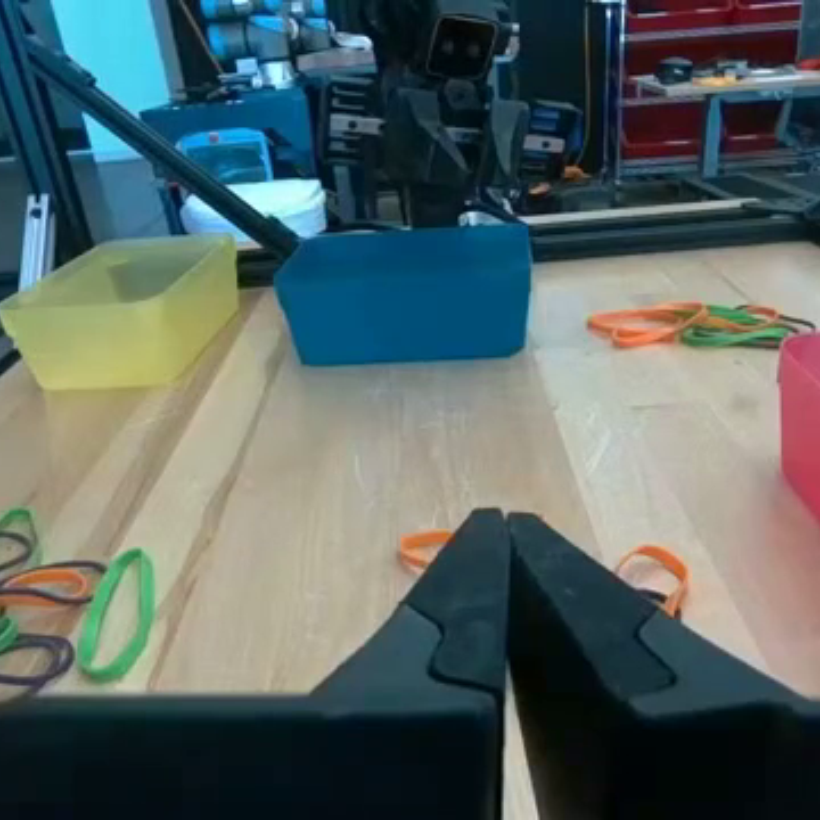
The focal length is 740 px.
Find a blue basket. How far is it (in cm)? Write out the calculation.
Position in the image: (404, 294)
Edges: (282, 303), (529, 289)
Apparent size = √((529 - 282)² + (303 - 289)²) = 247 px
Real size ≈ 17.3 cm
Depth = focal length × real size / apparent size = 740 × 17.3 / 247 = 51.8 cm
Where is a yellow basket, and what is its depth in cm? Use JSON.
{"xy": [121, 317], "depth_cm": 51.3}
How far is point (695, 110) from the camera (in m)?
3.242
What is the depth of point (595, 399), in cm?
46.6
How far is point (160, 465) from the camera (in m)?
0.438
